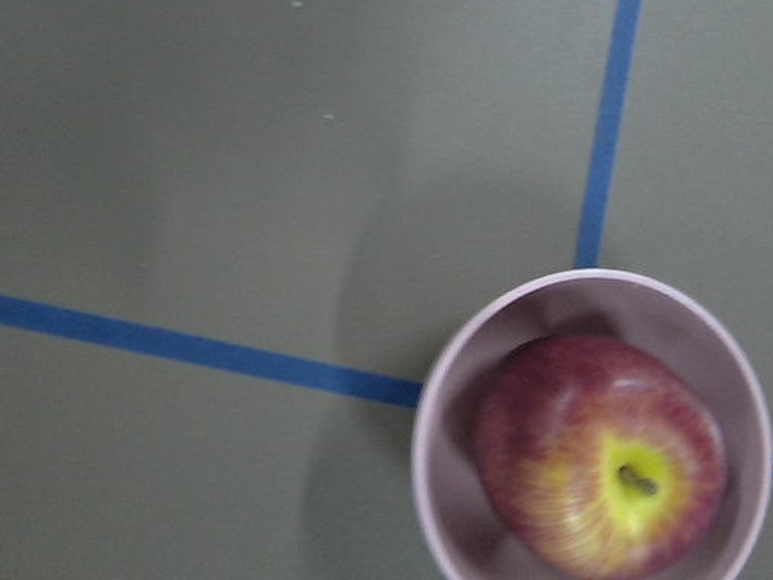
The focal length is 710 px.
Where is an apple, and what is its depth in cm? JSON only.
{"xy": [601, 451], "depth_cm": 22.6}
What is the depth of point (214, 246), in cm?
25.9
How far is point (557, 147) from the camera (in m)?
0.286
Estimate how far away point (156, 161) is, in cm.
25.7
